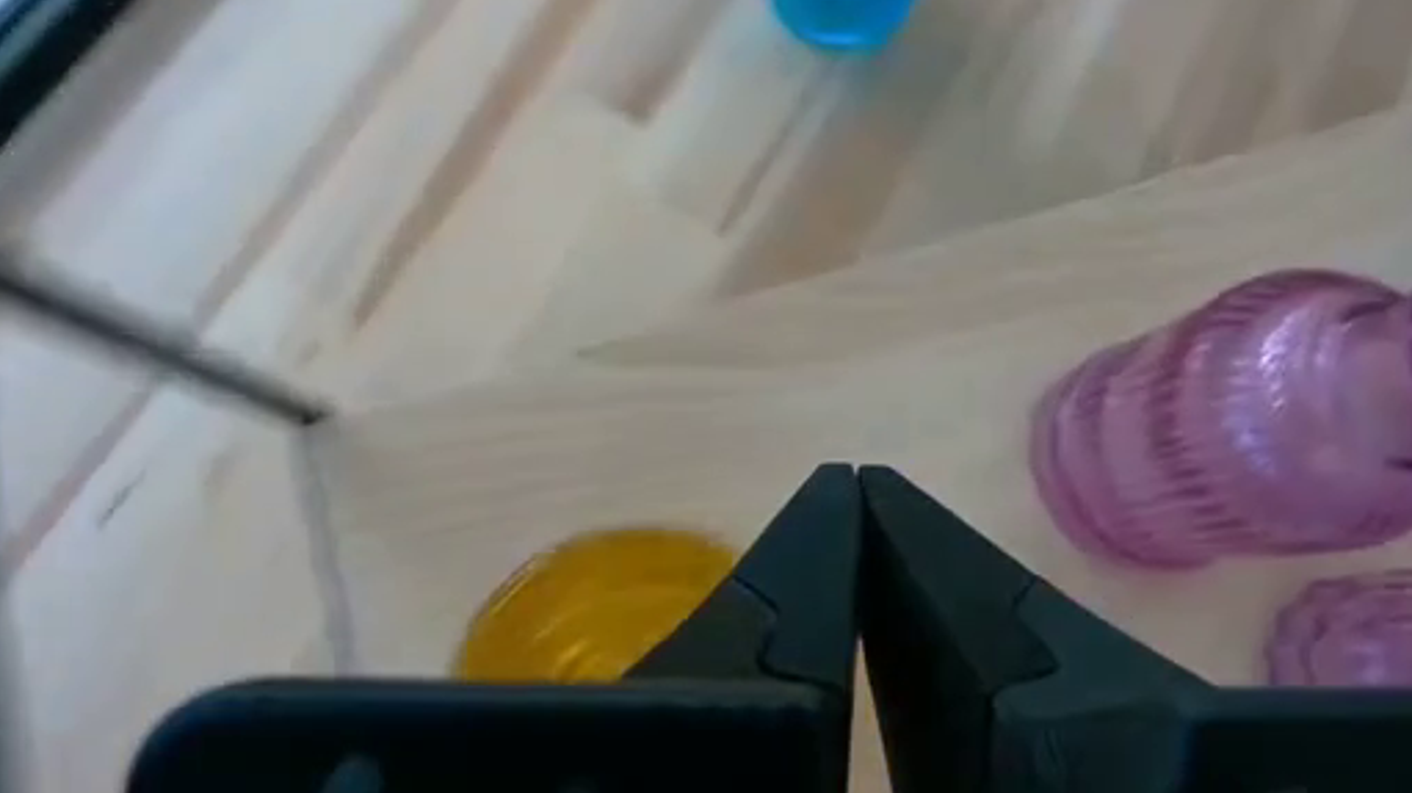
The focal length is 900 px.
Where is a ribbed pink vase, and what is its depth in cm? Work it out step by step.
Position in the image: (1269, 429)
Edge pixels: (1286, 271), (1318, 551)
Size in pixels = √((1318 - 1286)² + (551 - 271)²) = 282 px
Real size ≈ 5.9 cm
Distance from the camera = focal length · real size / size in pixels = 900 · 5.9 / 282 = 18.8 cm
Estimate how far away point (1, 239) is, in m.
0.297
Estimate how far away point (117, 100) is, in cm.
31.3
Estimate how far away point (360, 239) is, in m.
0.310
